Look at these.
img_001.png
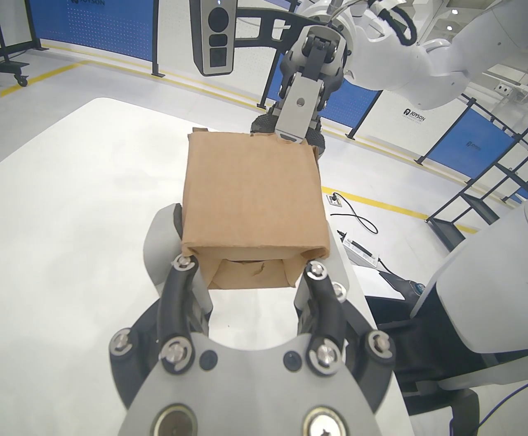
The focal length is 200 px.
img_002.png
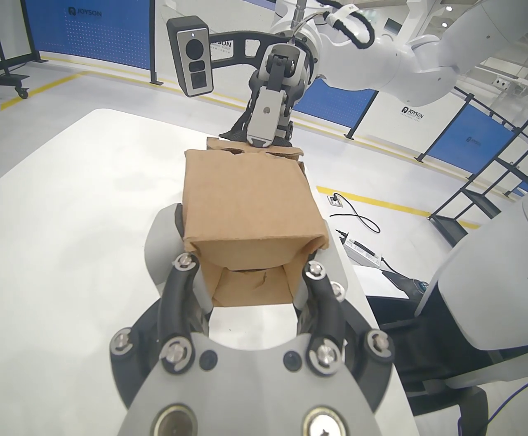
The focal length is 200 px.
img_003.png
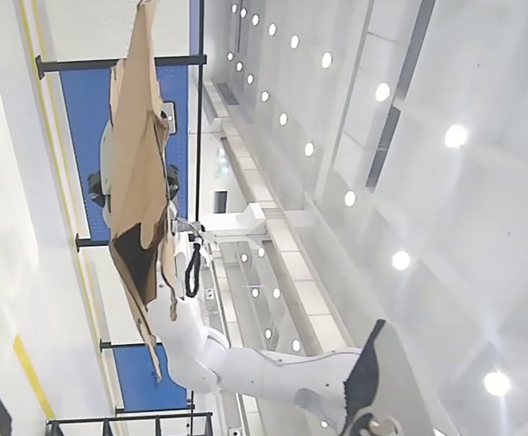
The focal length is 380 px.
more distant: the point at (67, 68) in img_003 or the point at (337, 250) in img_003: the point at (337, 250) in img_003
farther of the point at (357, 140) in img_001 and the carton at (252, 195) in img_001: the point at (357, 140) in img_001
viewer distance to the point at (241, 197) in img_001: 10 cm
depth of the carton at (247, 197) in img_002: 11 cm
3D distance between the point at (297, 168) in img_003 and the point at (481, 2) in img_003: 346 cm
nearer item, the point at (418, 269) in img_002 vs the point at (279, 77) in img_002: the point at (279, 77) in img_002
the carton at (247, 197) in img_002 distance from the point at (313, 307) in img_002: 6 cm
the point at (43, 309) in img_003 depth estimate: 225 cm
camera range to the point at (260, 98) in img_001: 270 cm
